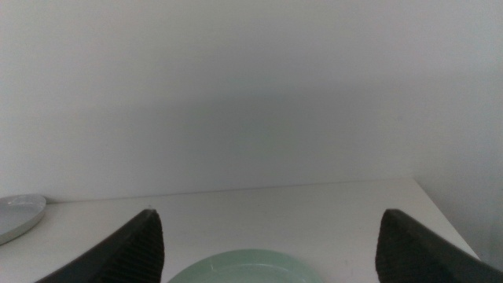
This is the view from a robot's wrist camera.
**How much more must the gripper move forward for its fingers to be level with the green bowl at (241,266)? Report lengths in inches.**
10.3 in

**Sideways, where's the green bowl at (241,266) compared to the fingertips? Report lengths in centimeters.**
left: 1.7 cm

